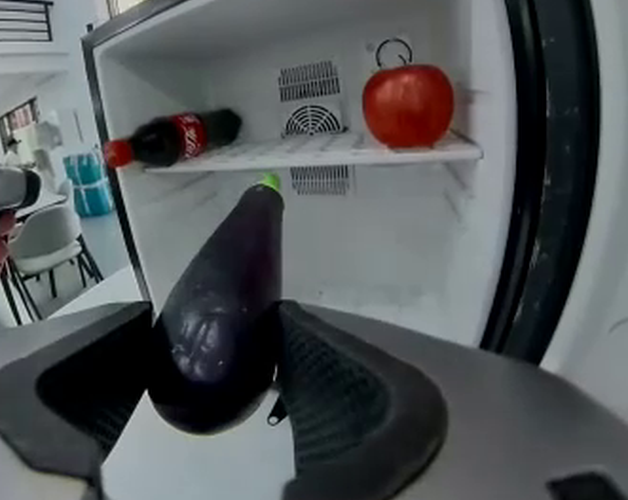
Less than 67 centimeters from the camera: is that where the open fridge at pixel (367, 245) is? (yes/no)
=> Yes
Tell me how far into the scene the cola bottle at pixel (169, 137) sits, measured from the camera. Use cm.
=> About 27.1 centimeters
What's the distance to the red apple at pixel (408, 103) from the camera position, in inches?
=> About 8.4 inches
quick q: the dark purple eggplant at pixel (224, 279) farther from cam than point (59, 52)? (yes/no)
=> No
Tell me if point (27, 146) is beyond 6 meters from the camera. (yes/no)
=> No
